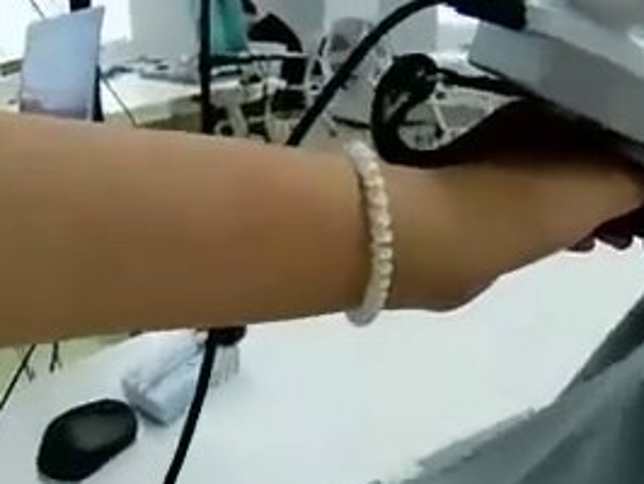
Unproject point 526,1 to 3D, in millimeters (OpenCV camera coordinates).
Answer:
(65, -82, 146)

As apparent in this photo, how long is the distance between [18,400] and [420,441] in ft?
1.34

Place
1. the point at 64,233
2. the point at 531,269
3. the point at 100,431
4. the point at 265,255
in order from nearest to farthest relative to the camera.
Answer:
1. the point at 64,233
2. the point at 265,255
3. the point at 100,431
4. the point at 531,269

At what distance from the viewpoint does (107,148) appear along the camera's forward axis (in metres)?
0.11

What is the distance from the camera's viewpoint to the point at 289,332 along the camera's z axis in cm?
55.9

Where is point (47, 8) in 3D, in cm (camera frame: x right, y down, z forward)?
(-206.1, -190.9, 325.8)

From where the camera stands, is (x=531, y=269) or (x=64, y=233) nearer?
(x=64, y=233)

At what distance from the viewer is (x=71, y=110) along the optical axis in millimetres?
596

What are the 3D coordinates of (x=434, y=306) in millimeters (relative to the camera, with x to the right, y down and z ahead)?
(34, 19, 153)

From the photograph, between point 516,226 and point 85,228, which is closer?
point 85,228

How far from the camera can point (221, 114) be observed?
2150mm

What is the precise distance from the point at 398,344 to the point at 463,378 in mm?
83

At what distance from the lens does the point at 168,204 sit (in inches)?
4.49

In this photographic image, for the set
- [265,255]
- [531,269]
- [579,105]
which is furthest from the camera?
[531,269]

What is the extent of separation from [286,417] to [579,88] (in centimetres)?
38.1

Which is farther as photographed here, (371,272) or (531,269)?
(531,269)

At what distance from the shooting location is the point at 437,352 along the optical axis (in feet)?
1.73

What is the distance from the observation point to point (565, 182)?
0.496 feet

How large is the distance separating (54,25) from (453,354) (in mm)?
695

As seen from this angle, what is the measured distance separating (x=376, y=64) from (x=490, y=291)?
3.37 metres

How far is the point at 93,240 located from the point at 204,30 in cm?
171.6

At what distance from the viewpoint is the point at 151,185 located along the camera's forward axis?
11.3 cm

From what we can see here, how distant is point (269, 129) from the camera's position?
2392mm
